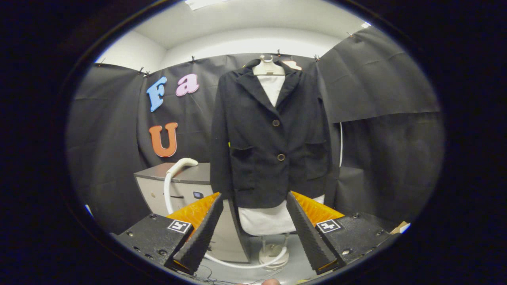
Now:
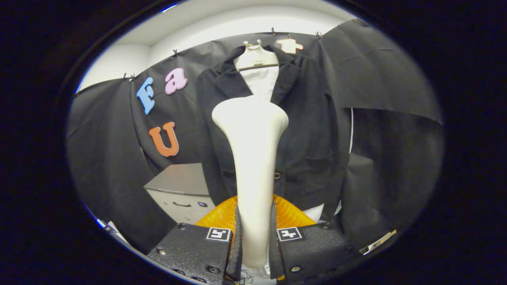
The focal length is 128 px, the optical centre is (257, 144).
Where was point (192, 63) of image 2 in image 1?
[206, 71]
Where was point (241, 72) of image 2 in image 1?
[257, 76]
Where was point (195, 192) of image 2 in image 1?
[194, 179]
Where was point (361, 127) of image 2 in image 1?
[351, 139]
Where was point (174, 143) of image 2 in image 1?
[172, 144]
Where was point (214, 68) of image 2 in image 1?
[236, 71]
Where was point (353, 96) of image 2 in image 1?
[342, 111]
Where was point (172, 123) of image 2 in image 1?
[176, 124]
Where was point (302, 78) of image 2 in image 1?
[301, 85]
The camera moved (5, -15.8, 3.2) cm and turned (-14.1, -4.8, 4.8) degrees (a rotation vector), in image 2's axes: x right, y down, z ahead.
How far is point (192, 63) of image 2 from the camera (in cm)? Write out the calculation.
Match in image 1: (206, 71)
Lens distortion: too large to triangulate
Depth ≈ 64.7 cm
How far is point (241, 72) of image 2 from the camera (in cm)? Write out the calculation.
Match in image 1: (257, 76)
Lens distortion: too large to triangulate
Depth ≈ 31.4 cm
